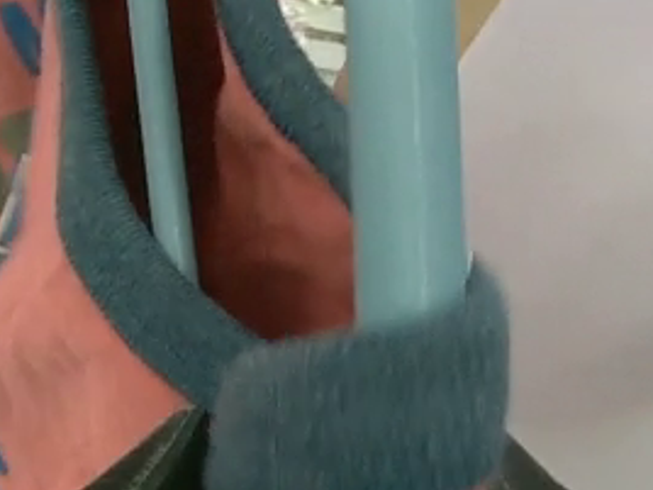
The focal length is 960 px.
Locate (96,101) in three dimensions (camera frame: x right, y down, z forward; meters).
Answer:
(-0.040, -0.025, 0.169)

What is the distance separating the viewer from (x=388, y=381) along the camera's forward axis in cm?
9.2

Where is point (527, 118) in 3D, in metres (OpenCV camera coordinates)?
(0.089, -0.056, 0.424)

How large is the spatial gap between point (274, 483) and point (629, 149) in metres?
0.299

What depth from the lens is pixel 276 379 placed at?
0.098 m

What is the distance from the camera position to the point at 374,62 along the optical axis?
93 millimetres

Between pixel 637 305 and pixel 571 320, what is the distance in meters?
0.038

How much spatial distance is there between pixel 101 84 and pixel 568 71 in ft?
0.879

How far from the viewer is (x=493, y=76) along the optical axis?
1.478 feet

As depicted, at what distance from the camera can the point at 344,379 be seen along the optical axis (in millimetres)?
93

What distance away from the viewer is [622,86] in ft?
1.208

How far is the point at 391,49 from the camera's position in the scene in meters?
0.092

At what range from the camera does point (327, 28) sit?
655 mm

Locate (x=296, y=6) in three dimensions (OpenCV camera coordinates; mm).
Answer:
(-20, -160, 655)

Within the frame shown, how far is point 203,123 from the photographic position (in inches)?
6.53

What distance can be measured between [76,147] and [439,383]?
0.313ft
